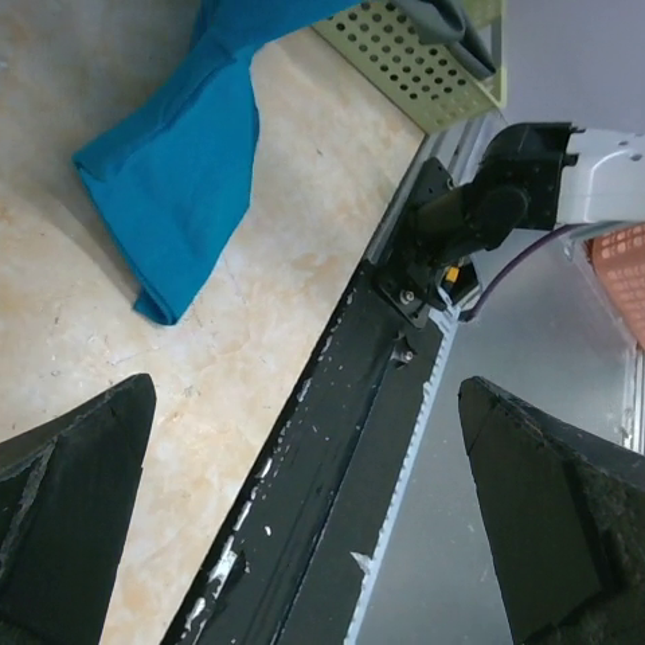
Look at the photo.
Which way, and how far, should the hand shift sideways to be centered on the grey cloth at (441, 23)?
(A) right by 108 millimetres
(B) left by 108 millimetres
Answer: A
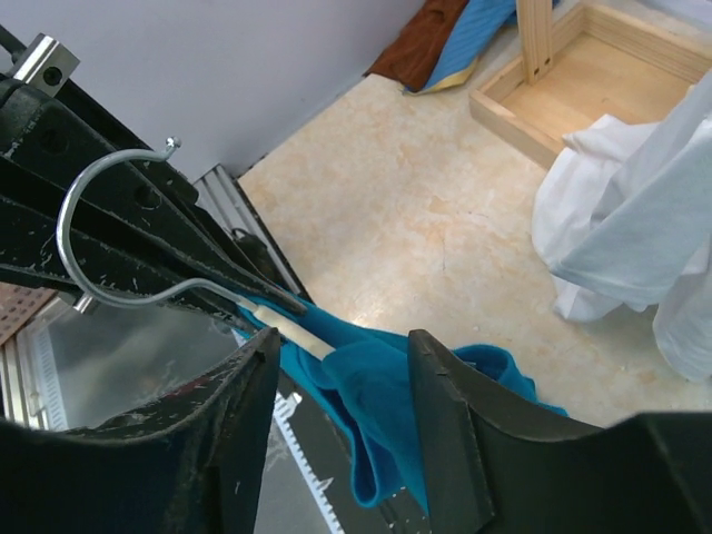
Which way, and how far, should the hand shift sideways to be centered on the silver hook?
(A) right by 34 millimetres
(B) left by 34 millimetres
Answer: B
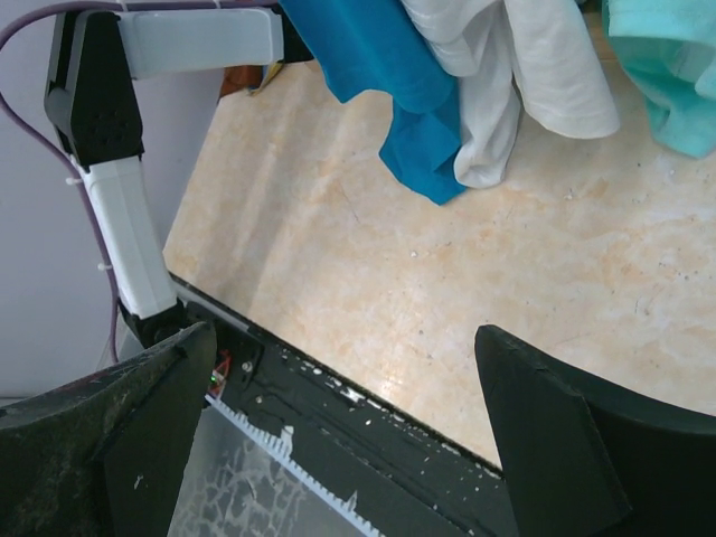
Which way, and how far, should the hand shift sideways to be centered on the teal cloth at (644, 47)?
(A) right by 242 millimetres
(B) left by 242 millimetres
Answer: A
